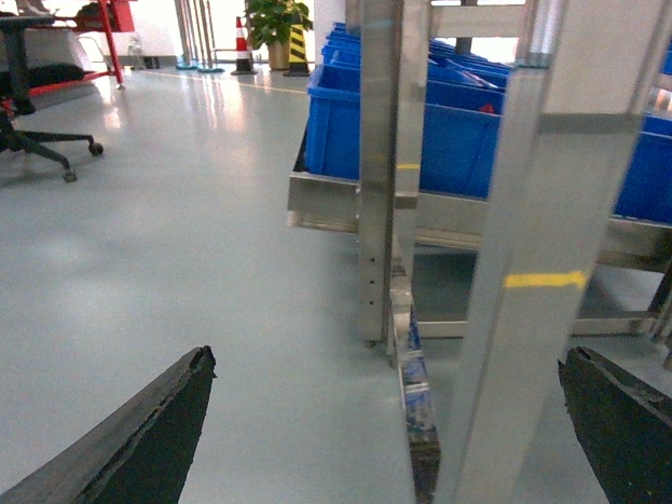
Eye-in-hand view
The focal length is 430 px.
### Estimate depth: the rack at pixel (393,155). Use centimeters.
about 69.7 cm

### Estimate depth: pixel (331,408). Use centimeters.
about 78.4 cm

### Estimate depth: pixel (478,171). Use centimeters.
about 82.7 cm

